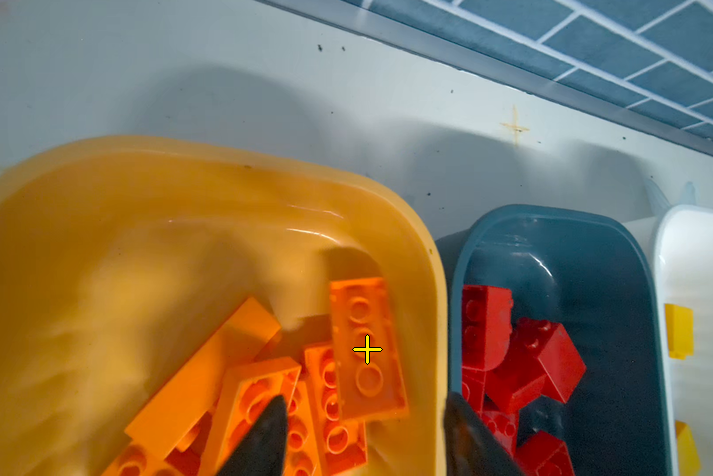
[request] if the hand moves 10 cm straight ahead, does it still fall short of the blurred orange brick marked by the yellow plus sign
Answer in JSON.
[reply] {"answer": false}
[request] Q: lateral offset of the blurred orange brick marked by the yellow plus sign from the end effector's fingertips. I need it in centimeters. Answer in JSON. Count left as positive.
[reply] {"left_cm": -0.2}
